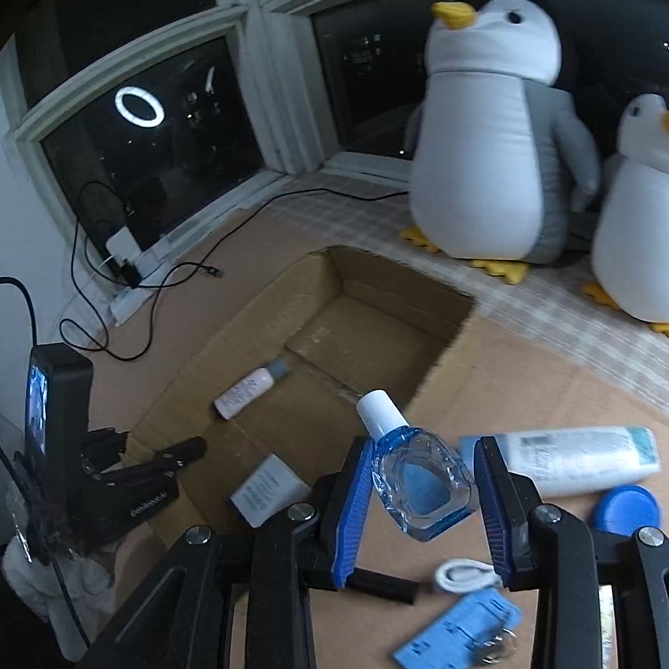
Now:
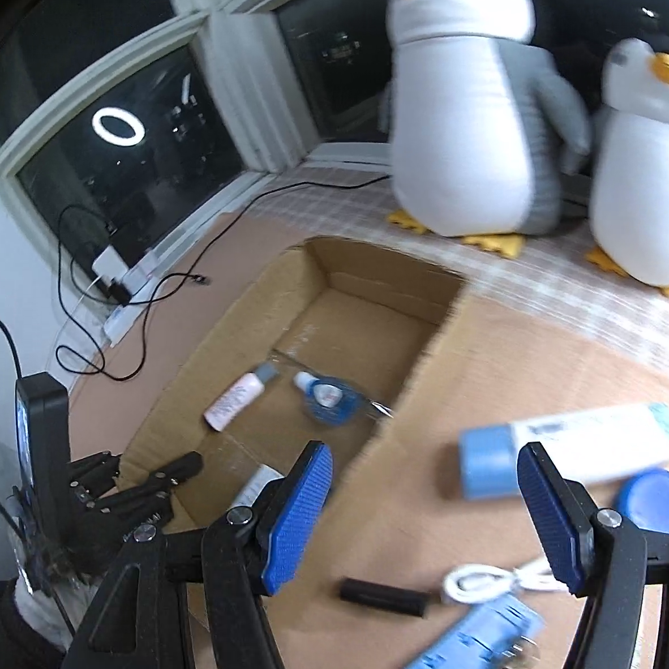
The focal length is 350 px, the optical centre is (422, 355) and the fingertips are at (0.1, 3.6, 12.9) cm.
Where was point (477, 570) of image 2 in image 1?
[466, 564]
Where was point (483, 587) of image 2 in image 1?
[469, 579]
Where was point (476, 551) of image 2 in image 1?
[467, 546]
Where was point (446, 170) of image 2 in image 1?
[463, 196]
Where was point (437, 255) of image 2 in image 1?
[446, 275]
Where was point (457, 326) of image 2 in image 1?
[463, 342]
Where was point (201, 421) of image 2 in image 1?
[210, 408]
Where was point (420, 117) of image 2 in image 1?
[444, 144]
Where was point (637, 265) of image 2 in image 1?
[629, 301]
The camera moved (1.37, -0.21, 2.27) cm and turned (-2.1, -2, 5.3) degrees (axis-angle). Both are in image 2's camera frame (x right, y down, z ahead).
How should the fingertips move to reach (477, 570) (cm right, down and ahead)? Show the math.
In image 1: (466, 564)
Lens distortion: too large to triangulate
Depth by eye ≈ 16.4 cm
Right of the camera ≈ 3.0 cm
Down from the camera ≈ 11.8 cm
Offset = (right, down, depth) - fingertips = (3.0, 11.8, 16.4) - (0.1, 3.6, 12.9) = (2.9, 8.2, 3.5) cm
Between the fingers? no
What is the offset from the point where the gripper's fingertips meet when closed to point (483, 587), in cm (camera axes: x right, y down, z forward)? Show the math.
In image 1: (469, 579)
Lens distortion: too large to triangulate
Depth by eye ≈ 15.4 cm
Right of the camera ≈ 3.2 cm
Down from the camera ≈ 12.3 cm
Offset = (right, down, depth) - fingertips = (3.2, 12.3, 15.4) - (0.1, 3.6, 12.9) = (3.1, 8.7, 2.5) cm
Between the fingers? no
